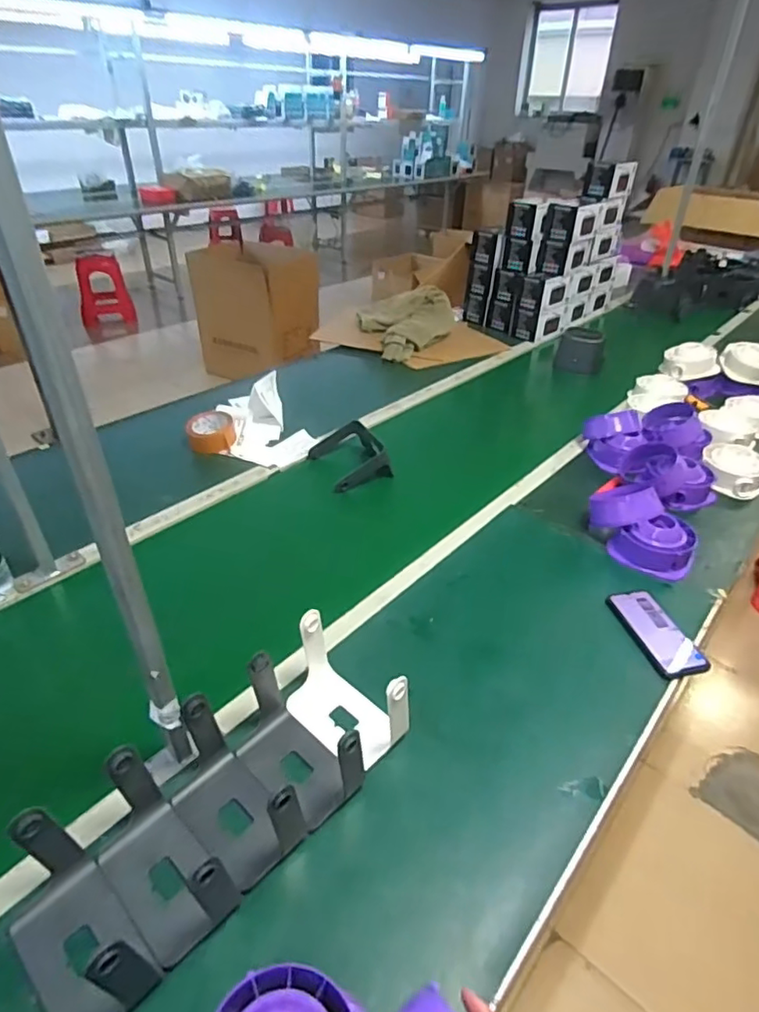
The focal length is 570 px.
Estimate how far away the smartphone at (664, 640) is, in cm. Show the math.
Edge pixels: (623, 593), (690, 675)
Actual size across the view ~ 16.2 cm
Size in the image = sqrt((690 - 623)**2 + (675 - 593)**2) = 106 px
Distance = focal length * actual size / size in the image = 570 * 16.2 / 106 = 87.1 cm
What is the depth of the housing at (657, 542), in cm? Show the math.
Edge pixels: (605, 546), (696, 546)
Actual size across the view ~ 16.0 cm
Size in the image = 696 - 605 = 91 px
Distance = focal length * actual size / size in the image = 570 * 16.0 / 91 = 100.2 cm
